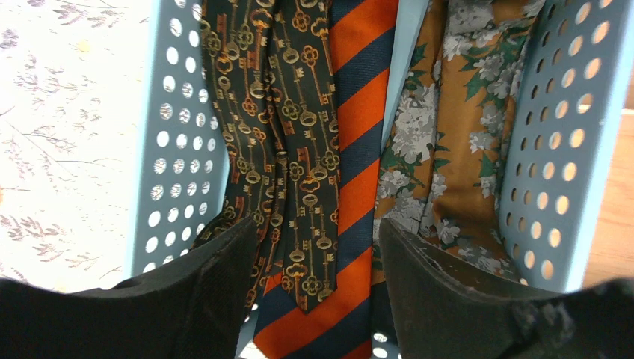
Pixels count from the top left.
- Checking: how far is the surface at <191, 301> from my camera right now?
- about 73 mm
- Checking: how far is the surface at <60, 164> from my camera right now?
- about 272 mm
- Checking: how far is the surface at <218, 215> from my camera right now?
- about 223 mm
- Checking: how far is the surface at <357, 121> from my camera right now?
- about 208 mm
